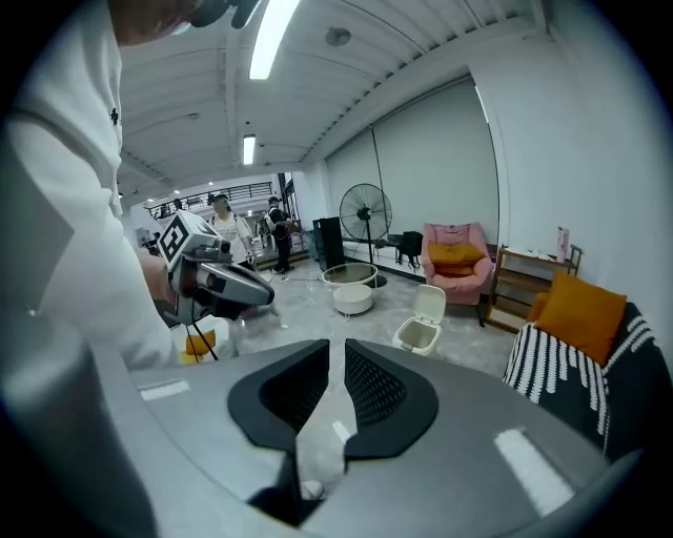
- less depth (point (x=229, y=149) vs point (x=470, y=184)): point (x=470, y=184)
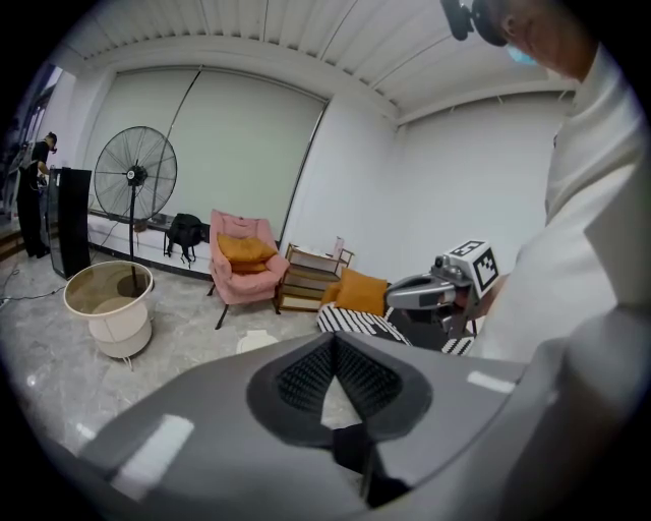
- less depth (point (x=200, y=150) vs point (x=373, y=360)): point (x=373, y=360)
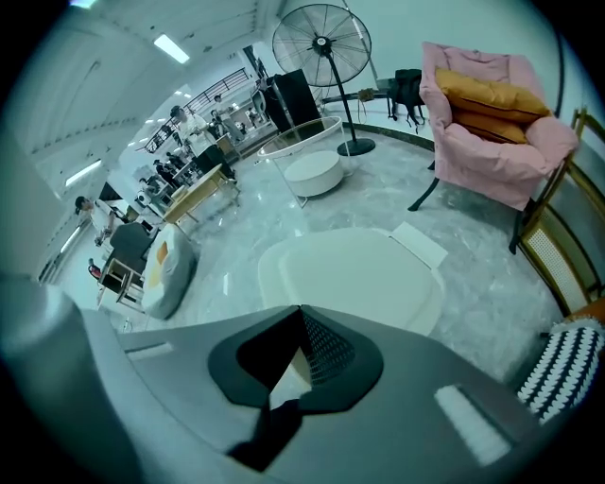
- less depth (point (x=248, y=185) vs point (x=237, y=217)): point (x=237, y=217)
